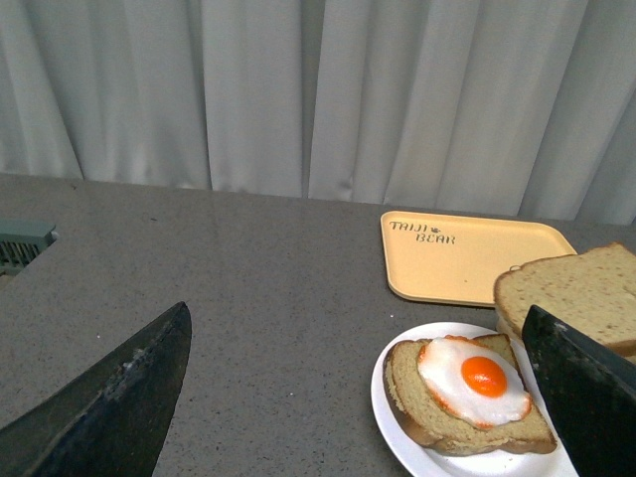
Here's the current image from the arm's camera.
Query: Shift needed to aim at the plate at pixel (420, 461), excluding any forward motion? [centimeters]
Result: Right 7.5cm, down 25.1cm.
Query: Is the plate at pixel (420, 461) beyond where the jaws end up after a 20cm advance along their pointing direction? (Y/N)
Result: N.
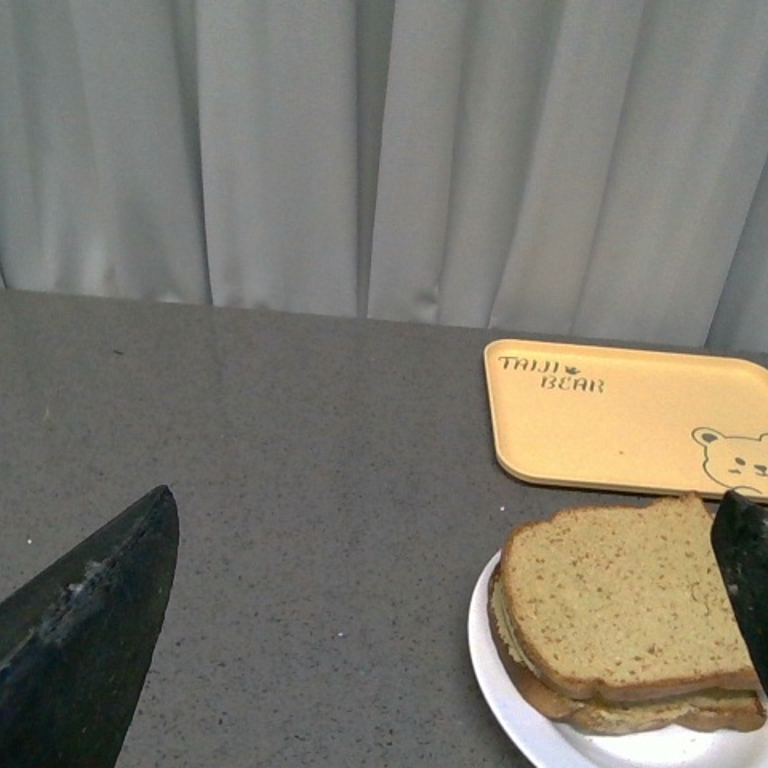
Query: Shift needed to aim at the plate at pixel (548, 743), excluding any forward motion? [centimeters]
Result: Right 7.5cm, down 25.0cm.
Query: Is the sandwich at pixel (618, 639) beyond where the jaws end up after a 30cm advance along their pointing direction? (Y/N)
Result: N.
